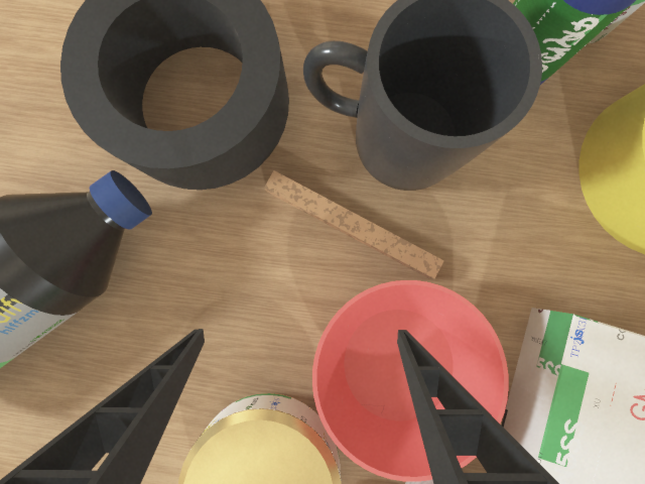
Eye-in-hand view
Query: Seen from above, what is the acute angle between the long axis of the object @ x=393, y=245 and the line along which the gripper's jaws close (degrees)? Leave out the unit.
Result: 28
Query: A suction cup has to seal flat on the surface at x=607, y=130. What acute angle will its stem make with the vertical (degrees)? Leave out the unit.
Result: 90
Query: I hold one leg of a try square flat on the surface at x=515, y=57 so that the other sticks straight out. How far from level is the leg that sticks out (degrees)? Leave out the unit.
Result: 0
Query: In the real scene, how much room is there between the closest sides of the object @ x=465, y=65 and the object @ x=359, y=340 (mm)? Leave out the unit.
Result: 54
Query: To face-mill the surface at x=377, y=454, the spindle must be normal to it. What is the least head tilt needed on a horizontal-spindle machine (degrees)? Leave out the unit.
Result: 24
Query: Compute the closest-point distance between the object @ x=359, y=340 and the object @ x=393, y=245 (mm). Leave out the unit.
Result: 15
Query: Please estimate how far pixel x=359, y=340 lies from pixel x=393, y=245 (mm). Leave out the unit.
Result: 59
